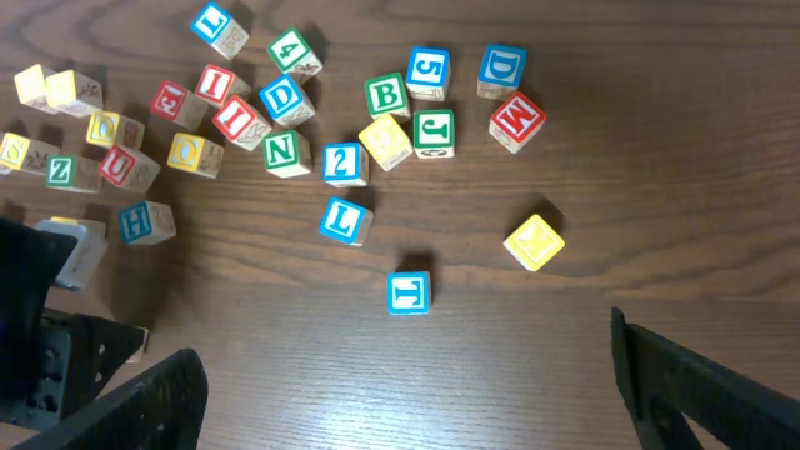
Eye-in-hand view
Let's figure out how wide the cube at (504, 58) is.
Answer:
About 3.0 centimetres
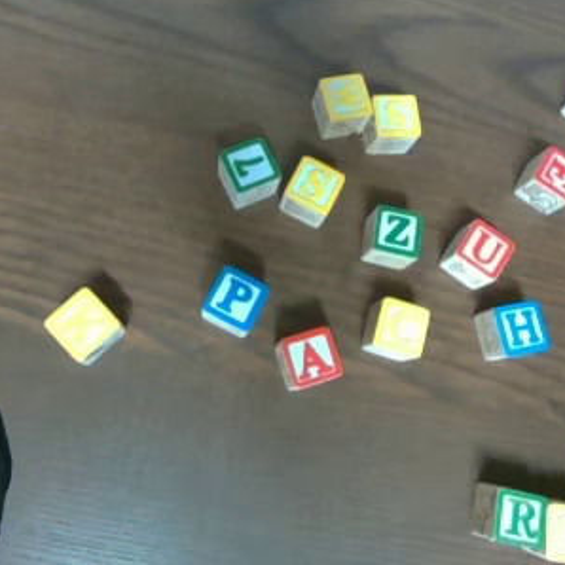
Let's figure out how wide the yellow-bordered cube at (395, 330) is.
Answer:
About 3.4 centimetres
